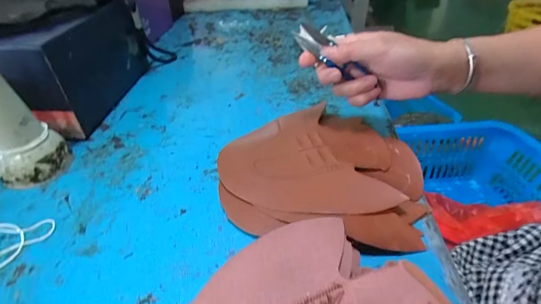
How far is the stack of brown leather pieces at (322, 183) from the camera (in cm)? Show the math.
Edge pixels: (216, 161), (422, 183)
Physical size ≈ 21.5 cm
Size in pixels = √((422 - 216)² + (183 - 161)²) = 207 px
Focal length ≈ 310 px
Distance = focal length × physical size / size in pixels = 310 × 21.5 / 207 = 32.2 cm
